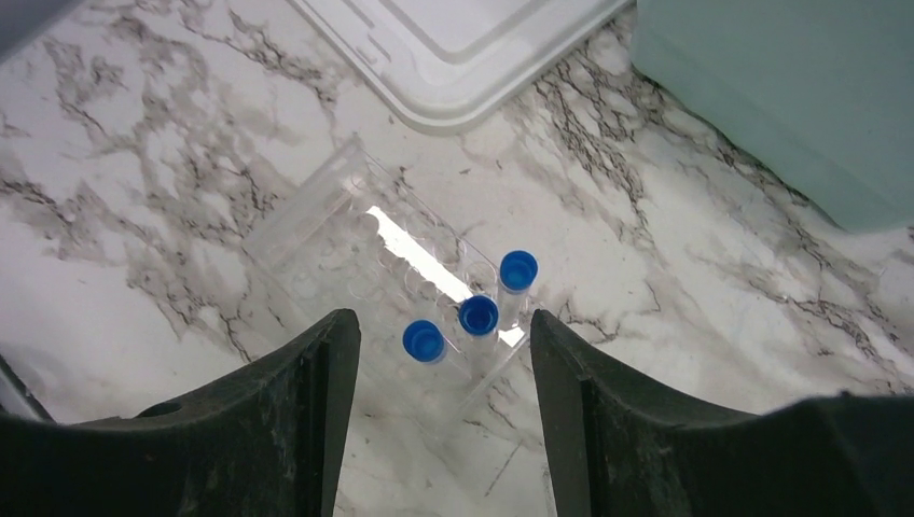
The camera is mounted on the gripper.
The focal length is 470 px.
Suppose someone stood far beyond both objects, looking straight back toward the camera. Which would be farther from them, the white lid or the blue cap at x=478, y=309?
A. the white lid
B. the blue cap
B
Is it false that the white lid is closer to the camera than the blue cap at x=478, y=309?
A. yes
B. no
A
